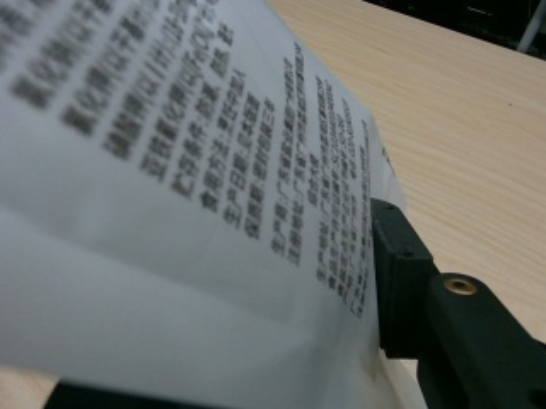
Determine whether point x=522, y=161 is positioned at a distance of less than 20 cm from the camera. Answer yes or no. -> no
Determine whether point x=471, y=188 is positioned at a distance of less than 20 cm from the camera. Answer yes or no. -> no
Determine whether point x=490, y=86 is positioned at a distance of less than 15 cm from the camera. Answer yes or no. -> no
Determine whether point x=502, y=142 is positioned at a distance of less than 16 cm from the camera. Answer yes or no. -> no
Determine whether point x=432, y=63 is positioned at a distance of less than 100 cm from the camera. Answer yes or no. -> yes
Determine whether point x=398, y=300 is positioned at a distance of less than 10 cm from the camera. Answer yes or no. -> yes
